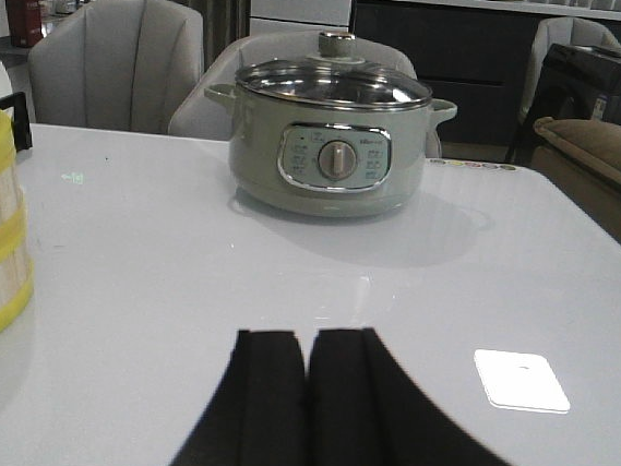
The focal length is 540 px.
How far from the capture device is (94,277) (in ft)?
1.56

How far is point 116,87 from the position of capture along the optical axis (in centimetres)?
148.7

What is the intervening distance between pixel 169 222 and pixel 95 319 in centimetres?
18.4

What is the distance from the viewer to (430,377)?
0.39 meters

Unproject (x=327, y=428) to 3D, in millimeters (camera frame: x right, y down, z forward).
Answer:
(3, 32, 90)

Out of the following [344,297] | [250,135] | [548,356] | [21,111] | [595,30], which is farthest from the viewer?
[595,30]

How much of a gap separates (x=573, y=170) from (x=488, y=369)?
49.12 inches

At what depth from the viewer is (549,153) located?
1618mm

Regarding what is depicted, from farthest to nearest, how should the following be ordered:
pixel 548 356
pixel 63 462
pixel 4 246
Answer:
pixel 548 356 > pixel 4 246 > pixel 63 462

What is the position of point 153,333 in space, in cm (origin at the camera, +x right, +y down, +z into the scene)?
(-12.0, 7.7, 41.2)

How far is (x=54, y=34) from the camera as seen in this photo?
1.40m

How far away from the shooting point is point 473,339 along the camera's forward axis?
44.1cm

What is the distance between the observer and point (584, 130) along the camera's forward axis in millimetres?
1485

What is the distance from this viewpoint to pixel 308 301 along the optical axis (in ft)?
1.54

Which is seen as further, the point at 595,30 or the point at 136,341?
the point at 595,30

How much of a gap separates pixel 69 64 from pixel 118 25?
6.64 inches

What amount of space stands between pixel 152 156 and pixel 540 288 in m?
0.54

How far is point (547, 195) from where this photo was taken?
2.553ft

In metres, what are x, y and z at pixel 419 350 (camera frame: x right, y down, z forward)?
(0.084, 0.091, 0.420)

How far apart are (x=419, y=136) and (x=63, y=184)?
430 mm

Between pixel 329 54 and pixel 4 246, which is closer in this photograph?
pixel 4 246

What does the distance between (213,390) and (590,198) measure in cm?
129.6

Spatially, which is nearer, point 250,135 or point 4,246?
point 4,246
